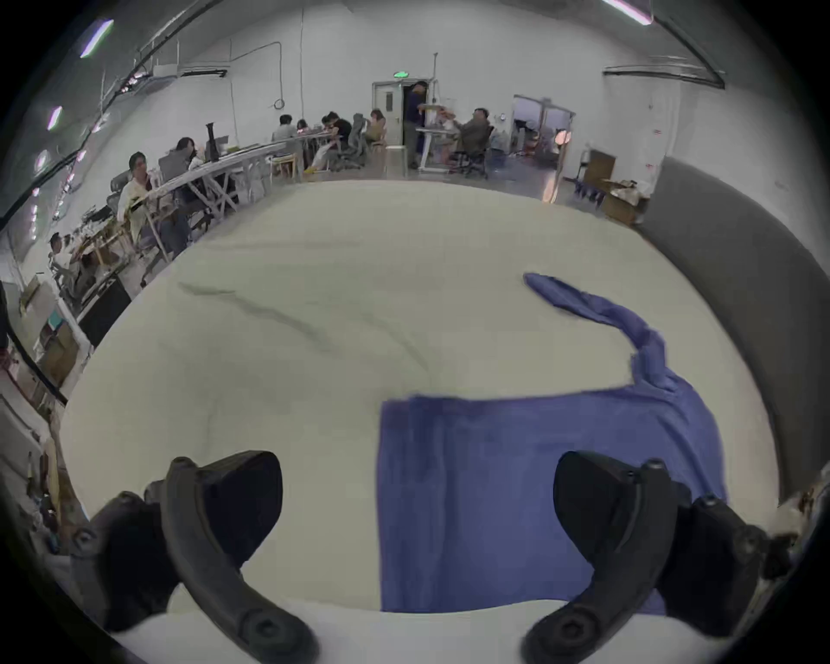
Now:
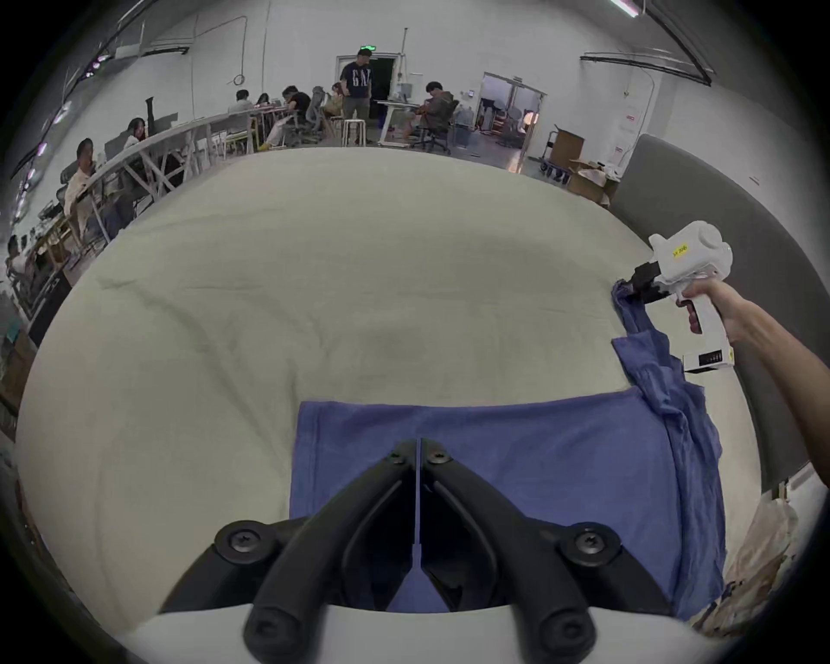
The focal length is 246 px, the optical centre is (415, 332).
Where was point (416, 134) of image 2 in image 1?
[455, 159]
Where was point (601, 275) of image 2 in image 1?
[625, 297]
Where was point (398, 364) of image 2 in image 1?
[468, 362]
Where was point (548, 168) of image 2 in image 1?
[583, 189]
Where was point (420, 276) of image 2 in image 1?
[479, 300]
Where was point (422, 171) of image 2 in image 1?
[469, 205]
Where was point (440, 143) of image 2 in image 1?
[477, 167]
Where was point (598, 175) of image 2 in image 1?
[630, 194]
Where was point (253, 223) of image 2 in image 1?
[335, 250]
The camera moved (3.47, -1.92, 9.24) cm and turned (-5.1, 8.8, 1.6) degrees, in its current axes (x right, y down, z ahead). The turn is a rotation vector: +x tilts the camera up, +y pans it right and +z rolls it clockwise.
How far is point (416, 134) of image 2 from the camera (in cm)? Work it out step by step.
Same point in image 1: (455, 159)
Lens distortion: too large to triangulate
Depth by eye: about 307.1 cm
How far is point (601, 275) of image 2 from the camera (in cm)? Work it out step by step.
Same point in image 1: (625, 297)
Lens distortion: too large to triangulate
Depth by eye: about 39.4 cm
